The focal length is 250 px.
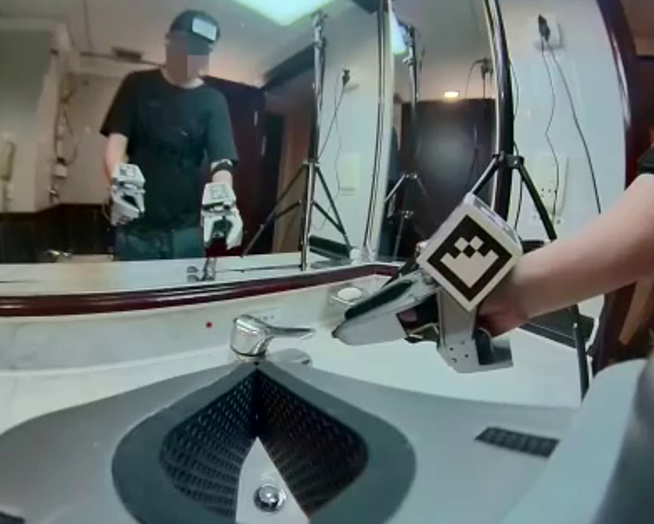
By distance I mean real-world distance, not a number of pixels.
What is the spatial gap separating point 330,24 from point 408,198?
2.627 feet

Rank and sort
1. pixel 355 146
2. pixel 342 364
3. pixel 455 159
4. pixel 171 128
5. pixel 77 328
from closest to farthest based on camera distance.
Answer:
pixel 77 328
pixel 342 364
pixel 171 128
pixel 455 159
pixel 355 146

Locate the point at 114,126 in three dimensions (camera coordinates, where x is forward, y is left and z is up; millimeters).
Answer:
(623, 756, 501)

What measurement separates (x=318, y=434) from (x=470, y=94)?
113.2cm

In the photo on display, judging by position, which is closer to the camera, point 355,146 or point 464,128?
point 464,128

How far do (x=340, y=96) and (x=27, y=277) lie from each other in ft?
4.577

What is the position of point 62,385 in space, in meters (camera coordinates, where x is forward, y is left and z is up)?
(0.217, 0.357, -0.198)

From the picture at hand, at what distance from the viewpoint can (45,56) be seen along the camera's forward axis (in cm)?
57.1

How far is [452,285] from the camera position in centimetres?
21.3

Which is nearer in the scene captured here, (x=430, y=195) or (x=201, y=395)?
(x=201, y=395)

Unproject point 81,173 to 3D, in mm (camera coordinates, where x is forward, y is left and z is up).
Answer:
(1230, 1814, 654)

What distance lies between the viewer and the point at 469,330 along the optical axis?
0.217 metres

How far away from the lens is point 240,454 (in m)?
0.088

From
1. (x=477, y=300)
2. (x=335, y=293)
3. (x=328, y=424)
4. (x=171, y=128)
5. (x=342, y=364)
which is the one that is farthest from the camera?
(x=171, y=128)

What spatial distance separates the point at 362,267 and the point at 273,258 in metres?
0.526

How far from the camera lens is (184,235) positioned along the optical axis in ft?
3.075

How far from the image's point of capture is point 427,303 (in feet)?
0.762

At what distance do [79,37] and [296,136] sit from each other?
1.868 metres

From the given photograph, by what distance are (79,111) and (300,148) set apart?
185.7cm

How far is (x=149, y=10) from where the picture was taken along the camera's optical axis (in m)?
0.827

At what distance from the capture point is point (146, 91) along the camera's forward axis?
643 millimetres

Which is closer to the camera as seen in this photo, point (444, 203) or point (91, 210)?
point (444, 203)

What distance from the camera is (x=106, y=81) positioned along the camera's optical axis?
1.121 meters
